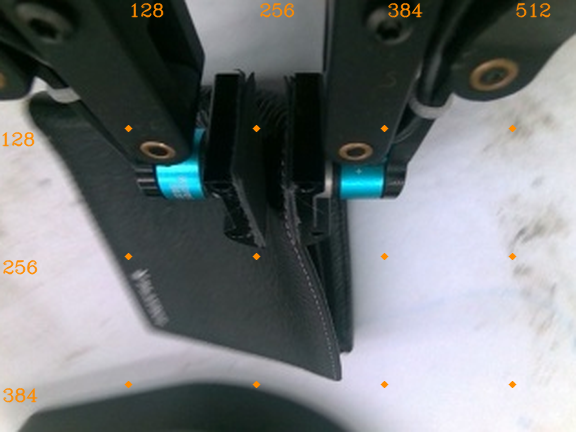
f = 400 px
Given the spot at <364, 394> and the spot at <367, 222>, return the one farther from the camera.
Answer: The spot at <364, 394>
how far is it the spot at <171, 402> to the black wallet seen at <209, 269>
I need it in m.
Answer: 0.11 m
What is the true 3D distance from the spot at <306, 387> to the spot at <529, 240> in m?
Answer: 0.14 m
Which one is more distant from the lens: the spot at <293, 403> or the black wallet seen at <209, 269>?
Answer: The spot at <293, 403>
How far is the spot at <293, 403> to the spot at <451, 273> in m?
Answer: 0.12 m
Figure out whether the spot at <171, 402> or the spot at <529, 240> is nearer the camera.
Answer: The spot at <529, 240>
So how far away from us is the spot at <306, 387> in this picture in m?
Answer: 0.21 m
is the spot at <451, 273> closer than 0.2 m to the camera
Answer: Yes
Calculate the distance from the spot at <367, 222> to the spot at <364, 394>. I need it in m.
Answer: 0.11 m
